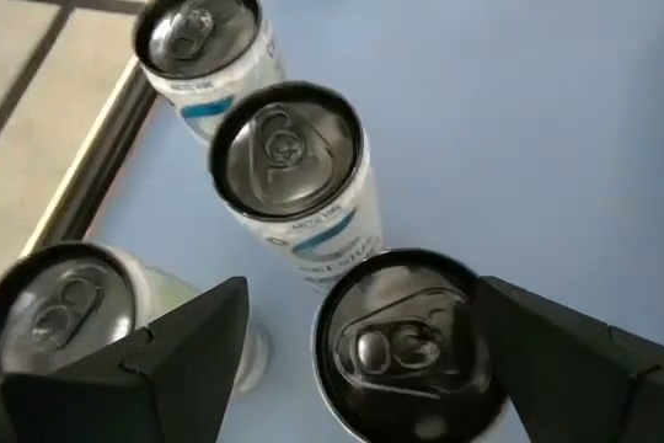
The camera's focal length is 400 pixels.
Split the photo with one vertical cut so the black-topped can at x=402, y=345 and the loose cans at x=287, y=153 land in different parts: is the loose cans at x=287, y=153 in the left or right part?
left
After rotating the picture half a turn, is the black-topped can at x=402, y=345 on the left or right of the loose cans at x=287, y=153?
left
